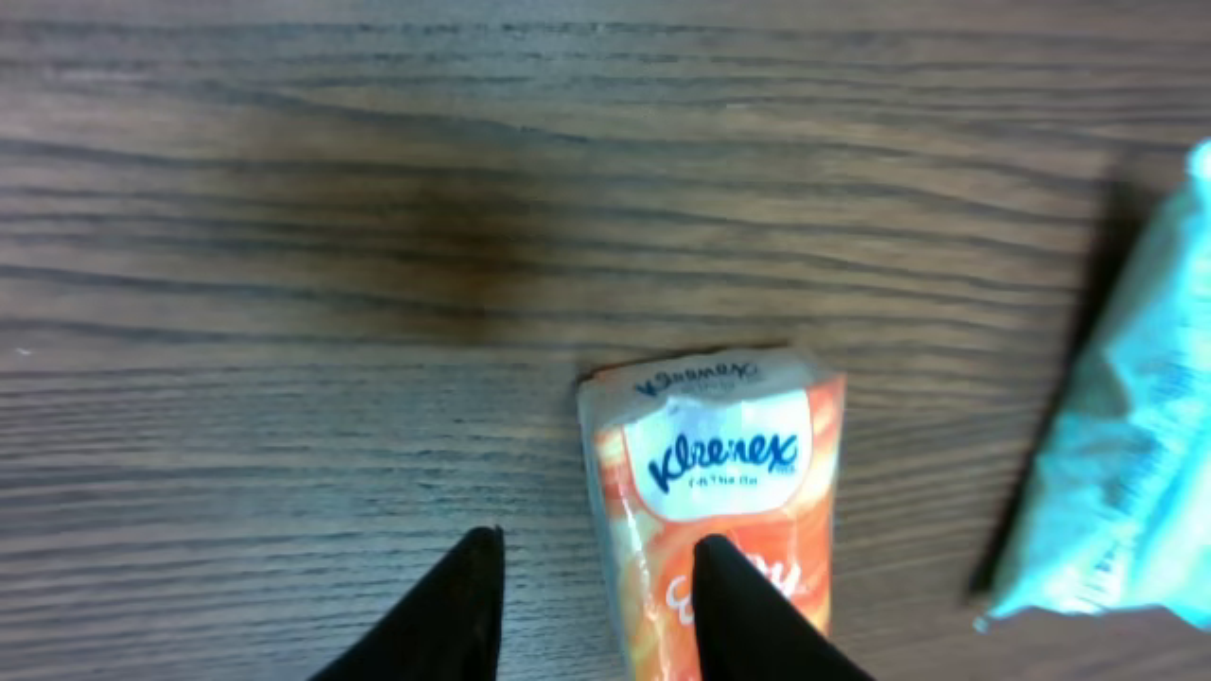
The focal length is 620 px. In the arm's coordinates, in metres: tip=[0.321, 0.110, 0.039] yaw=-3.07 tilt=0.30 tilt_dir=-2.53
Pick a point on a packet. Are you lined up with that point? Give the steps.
Packet: pixel (708, 426)
Spot straight below the gripper: (548, 440)
Offset right in the picture ≈ 0.022 m
Offset up in the picture ≈ 0.016 m
Picture right, in the arm's axes = (cos(yaw), sin(yaw)) = (cos(-3.07), sin(-3.07)) = (-0.997, -0.072)
Picture up, in the arm's axes = (-sin(yaw), cos(yaw)) = (0.072, -0.997)
Move = offset right * picture right + offset up * picture up = 0.022 * (-0.997, -0.072) + 0.016 * (0.072, -0.997) = (-0.021, -0.018) m
New position = tip + move = (0.321, 0.110) + (-0.021, -0.018) = (0.300, 0.092) m
Length of the move = sqrt((-0.021)^2 + (-0.018)^2) = 0.028 m
Lined up (within 0.02 m)? 0.028 >= 0.02, so no
